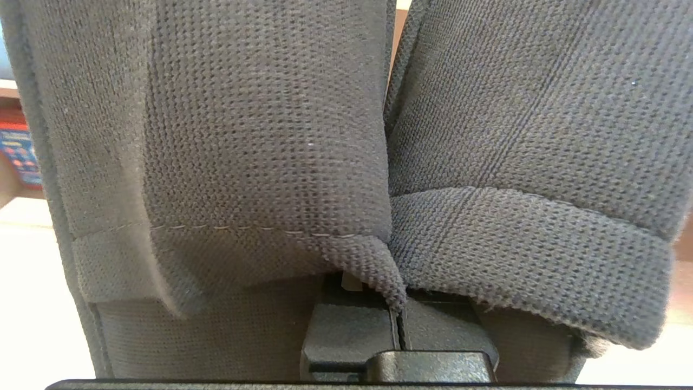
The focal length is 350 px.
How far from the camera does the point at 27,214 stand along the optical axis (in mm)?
817

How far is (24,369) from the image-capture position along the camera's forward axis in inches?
25.74

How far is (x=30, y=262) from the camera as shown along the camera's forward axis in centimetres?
80.9

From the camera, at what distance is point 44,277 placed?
2.577ft

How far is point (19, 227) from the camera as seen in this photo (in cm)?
81.0

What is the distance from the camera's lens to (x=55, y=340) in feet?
2.27

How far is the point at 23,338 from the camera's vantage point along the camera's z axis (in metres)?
0.69

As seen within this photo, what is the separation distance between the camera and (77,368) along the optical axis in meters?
0.66
